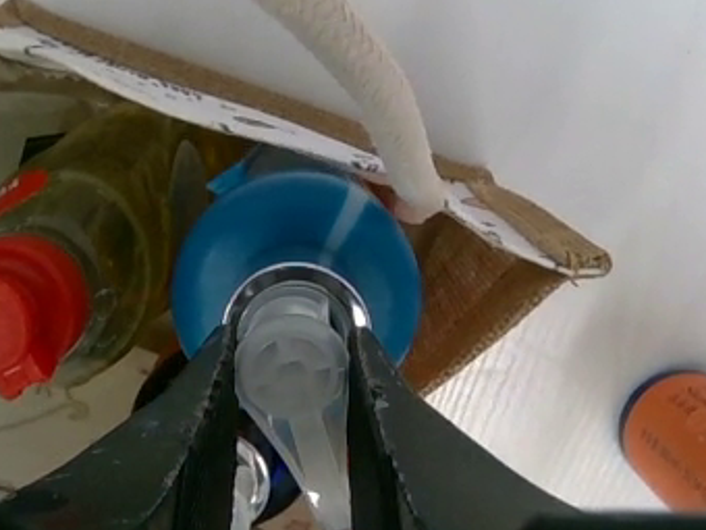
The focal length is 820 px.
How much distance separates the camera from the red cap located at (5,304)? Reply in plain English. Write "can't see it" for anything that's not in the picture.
Depth: 15 cm.
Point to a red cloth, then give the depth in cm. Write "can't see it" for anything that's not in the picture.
can't see it
